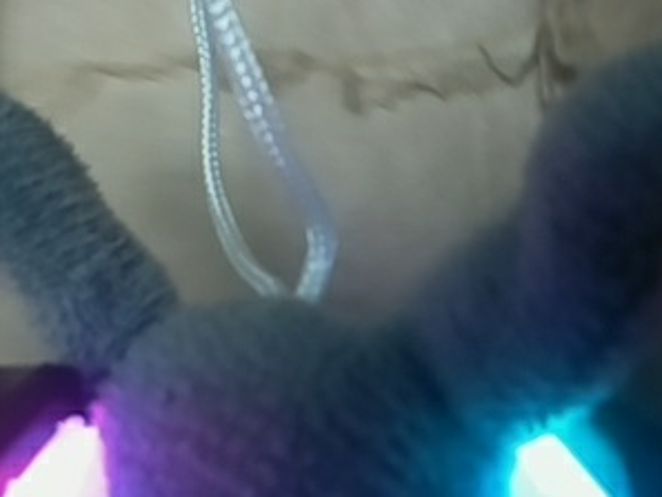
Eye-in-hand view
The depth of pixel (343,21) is 9.6 cm.
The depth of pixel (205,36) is 9.7 cm.
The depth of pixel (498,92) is 9.6 cm.
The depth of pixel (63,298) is 7.0 cm.
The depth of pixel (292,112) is 9.8 cm.
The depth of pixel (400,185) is 10.0 cm.
